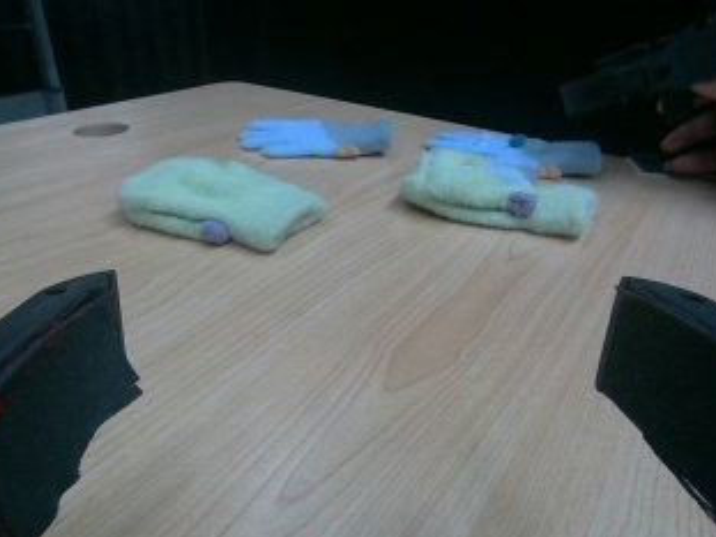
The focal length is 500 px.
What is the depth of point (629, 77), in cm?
33.0
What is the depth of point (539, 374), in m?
0.197
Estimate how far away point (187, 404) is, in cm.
17.8
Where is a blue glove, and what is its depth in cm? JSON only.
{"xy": [284, 137], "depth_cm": 42.9}
